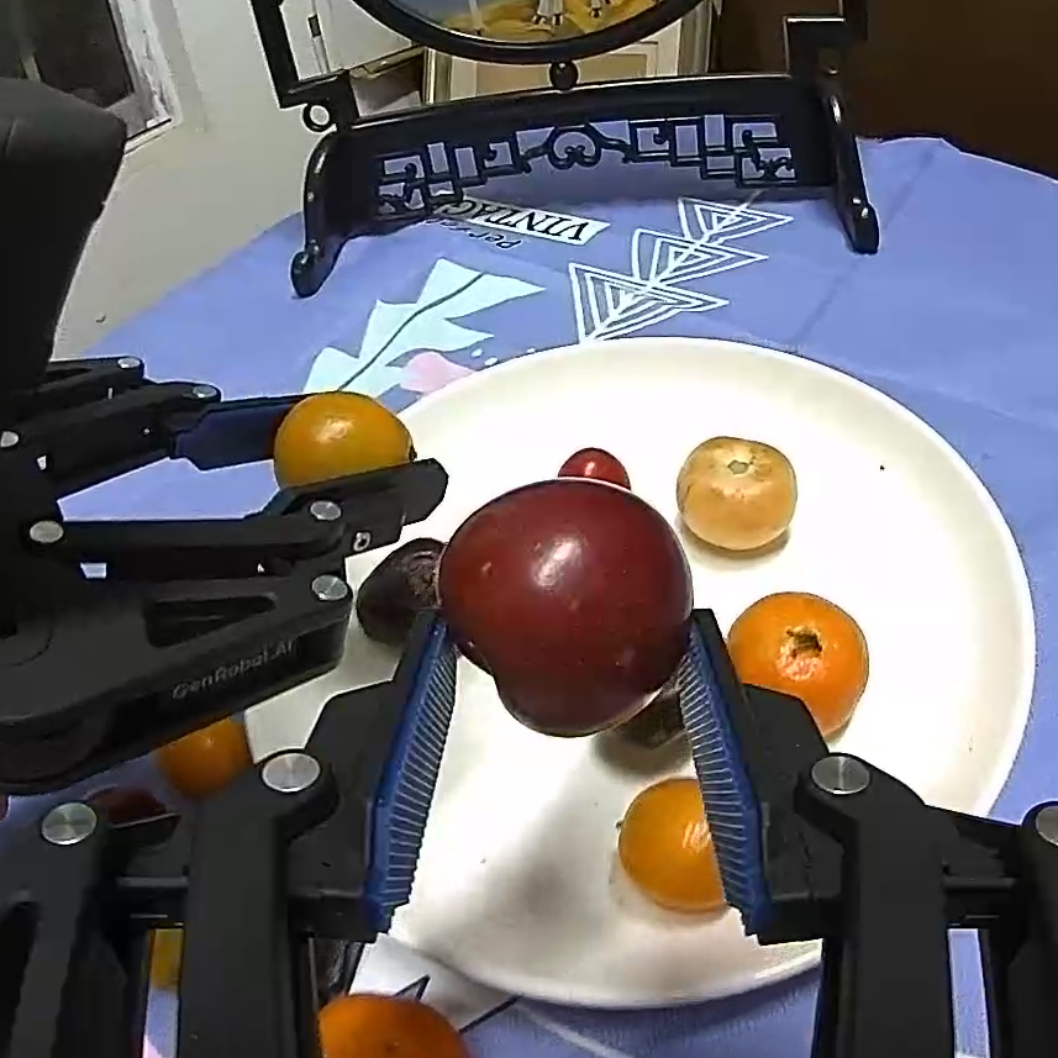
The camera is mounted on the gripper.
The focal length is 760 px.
Which direction word would guide someone correctly about where the yellow-brown round fruit at (738, 485) is relative to the dark red apple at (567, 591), right or left? Answer in JSON. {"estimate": "right"}
If a scanner read the photo column by column starting from the left, which would it reach first: the dark red apple or the yellow-brown round fruit at (738, 485)? Answer in JSON. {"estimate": "the dark red apple"}
Suppose one were moved onto the camera's line of sight to the other, both keeping their distances. Which of the dark red apple or the yellow-brown round fruit at (738, 485) would do the blocking? Answer in JSON. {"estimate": "the dark red apple"}
